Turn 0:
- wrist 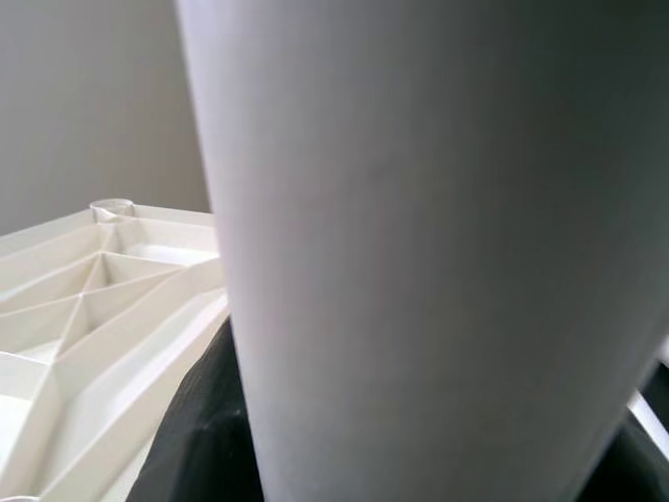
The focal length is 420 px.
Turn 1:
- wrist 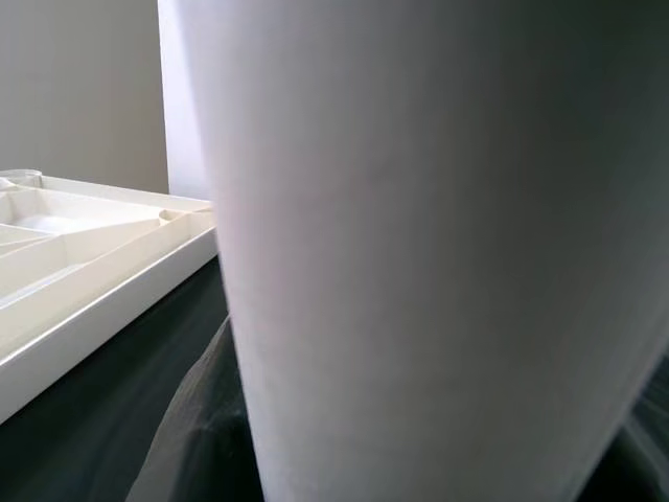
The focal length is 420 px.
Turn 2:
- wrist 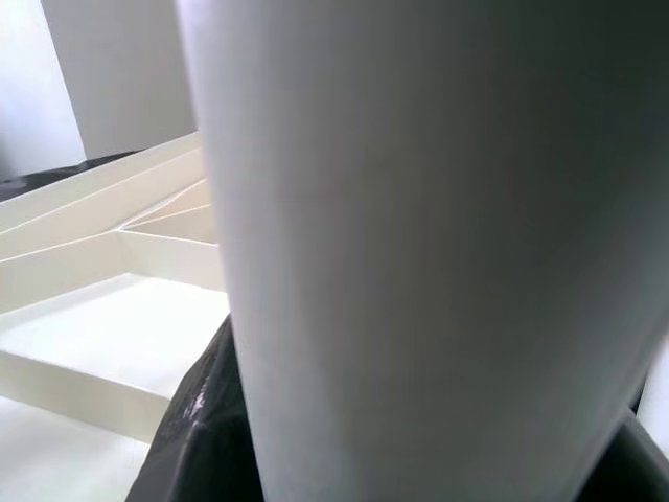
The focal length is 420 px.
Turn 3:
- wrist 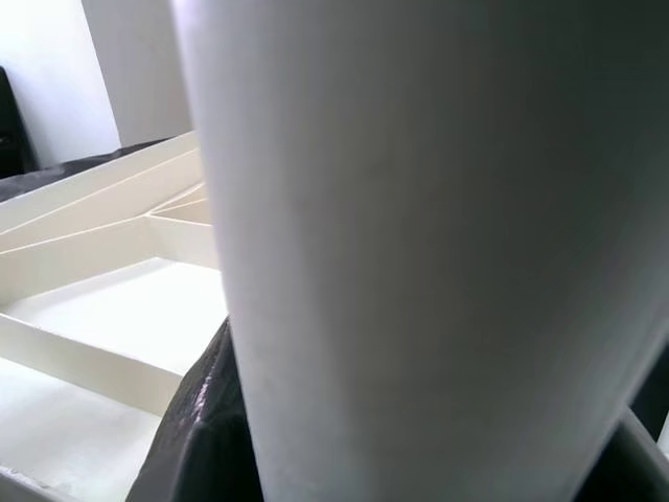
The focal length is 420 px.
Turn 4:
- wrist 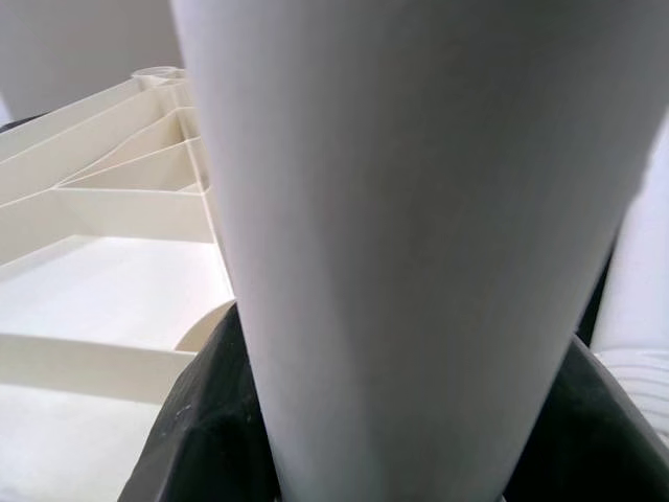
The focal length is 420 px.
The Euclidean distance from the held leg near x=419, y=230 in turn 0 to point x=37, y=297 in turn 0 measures 15.7 inches.
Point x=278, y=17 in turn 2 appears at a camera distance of 1.5 inches.
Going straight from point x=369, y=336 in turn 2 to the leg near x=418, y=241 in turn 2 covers 0.5 inches.
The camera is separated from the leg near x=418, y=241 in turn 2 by 1.7 inches.
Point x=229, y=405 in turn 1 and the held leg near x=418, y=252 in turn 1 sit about 1.5 inches from each other.
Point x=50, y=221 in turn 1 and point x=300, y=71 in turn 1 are 21.7 inches apart.
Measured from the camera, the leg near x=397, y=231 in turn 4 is 1.9 inches away.
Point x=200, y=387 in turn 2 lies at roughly 2.4 inches from the camera.
